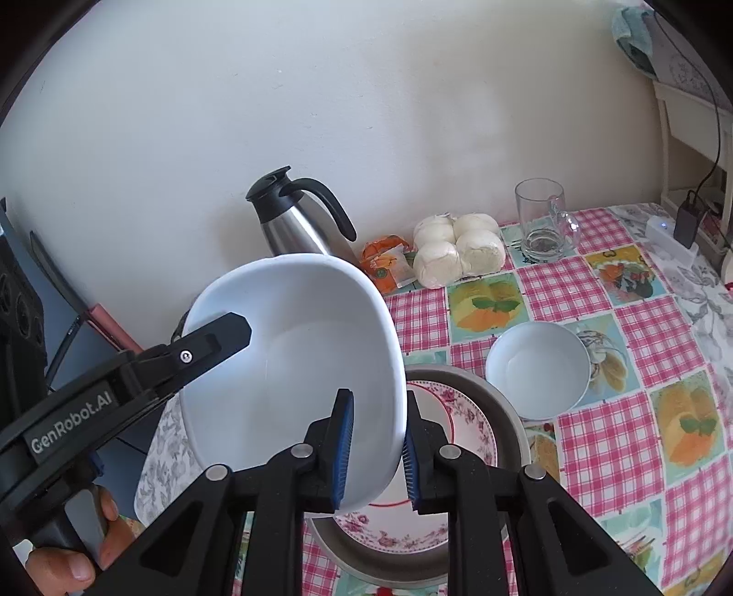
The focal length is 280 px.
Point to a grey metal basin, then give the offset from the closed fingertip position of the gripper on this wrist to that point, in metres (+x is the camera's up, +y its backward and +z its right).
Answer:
(509, 413), offset (-0.045, -0.095, 0.124)

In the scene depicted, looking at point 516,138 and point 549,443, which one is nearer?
point 549,443

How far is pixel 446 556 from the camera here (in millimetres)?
180

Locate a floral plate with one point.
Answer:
(458,440)

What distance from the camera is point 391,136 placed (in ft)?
1.411

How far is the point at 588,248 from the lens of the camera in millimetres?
359

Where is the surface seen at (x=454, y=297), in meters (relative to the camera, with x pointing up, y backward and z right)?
(0.039, -0.423, 0.129)

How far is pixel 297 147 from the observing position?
1.505 feet

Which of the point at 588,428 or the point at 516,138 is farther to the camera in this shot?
the point at 516,138

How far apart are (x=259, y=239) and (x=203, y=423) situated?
61.2 cm

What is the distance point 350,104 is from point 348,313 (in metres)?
0.462

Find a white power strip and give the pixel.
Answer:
(669, 243)

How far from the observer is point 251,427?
141mm

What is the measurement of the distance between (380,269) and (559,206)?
315 millimetres

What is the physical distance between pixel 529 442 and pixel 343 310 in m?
0.255

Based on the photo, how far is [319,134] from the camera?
43.7 cm

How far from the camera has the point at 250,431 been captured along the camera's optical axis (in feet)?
0.458

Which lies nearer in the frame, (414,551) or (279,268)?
(279,268)

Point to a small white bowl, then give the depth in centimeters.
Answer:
[538,369], 26.8 centimeters

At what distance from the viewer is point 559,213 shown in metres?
0.312

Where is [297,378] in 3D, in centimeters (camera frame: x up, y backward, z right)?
(-3.2, -15.7, -4.3)
